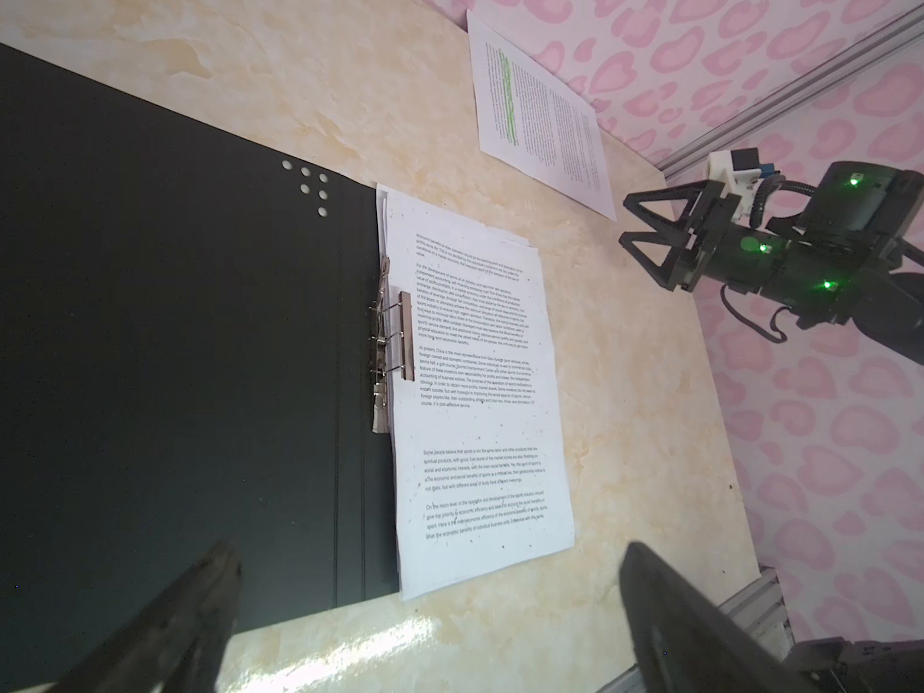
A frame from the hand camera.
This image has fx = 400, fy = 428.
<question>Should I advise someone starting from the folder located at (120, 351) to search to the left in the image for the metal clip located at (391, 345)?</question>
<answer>no</answer>
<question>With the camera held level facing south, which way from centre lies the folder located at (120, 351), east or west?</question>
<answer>east</answer>
